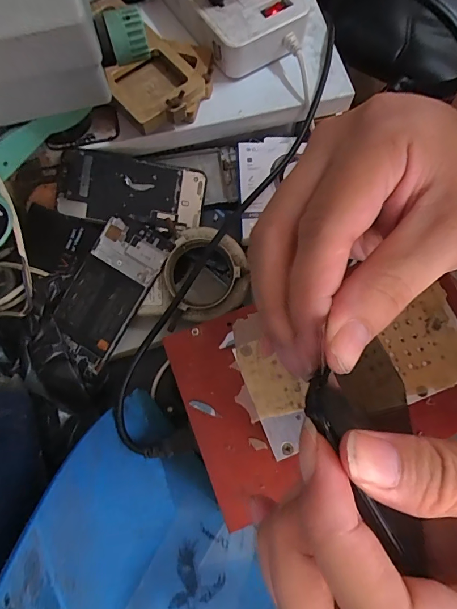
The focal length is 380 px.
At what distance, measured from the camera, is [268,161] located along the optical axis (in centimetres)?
39.4

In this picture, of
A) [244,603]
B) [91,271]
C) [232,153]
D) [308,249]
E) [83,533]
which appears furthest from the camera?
[232,153]

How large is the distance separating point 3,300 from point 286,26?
0.395 m

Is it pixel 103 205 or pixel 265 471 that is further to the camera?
pixel 103 205

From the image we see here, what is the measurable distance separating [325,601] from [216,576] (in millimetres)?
243

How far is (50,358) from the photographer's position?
356mm

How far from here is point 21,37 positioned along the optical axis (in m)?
0.218

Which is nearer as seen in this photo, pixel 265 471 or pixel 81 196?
pixel 265 471

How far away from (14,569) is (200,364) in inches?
6.91

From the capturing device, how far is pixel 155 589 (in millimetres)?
293

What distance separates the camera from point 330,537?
104 millimetres

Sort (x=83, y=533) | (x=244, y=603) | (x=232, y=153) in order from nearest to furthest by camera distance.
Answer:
(x=83, y=533) < (x=244, y=603) < (x=232, y=153)

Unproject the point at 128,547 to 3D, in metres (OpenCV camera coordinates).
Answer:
(-0.078, 0.191, 0.298)

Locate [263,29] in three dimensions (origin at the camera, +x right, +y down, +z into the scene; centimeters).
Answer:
(3.5, -27.3, 37.6)

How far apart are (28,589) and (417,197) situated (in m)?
0.272

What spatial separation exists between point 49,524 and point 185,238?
0.248 meters

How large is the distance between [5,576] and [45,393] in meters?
0.177

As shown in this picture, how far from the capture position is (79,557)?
264mm

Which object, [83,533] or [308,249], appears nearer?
[308,249]

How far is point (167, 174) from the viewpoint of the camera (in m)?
0.397

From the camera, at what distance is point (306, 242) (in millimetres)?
137

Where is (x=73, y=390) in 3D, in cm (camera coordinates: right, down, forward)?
(-14.5, 8.1, 35.7)

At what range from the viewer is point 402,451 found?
117mm
